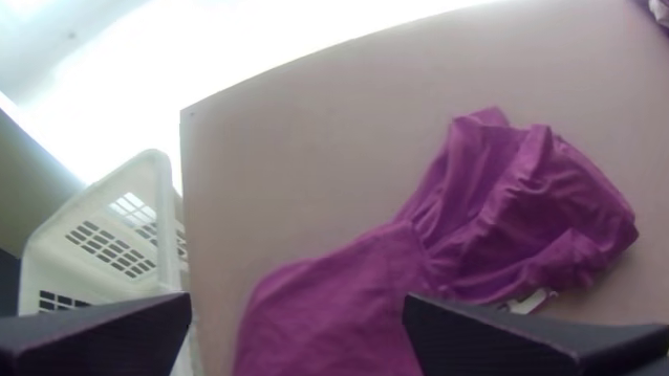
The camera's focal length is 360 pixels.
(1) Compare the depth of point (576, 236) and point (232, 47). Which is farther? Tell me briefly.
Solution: Point (232, 47) is further.
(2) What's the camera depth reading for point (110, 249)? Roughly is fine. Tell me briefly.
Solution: Somewhere near 24 inches.
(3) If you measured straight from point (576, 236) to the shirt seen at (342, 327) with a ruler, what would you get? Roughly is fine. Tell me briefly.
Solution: roughly 9 inches
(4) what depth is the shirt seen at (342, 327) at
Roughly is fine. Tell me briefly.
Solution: About 11 inches.
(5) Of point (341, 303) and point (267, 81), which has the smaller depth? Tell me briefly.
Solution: Point (341, 303) is closest.
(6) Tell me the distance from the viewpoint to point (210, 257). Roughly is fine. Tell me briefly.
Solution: It's roughly 16 inches from the lens.
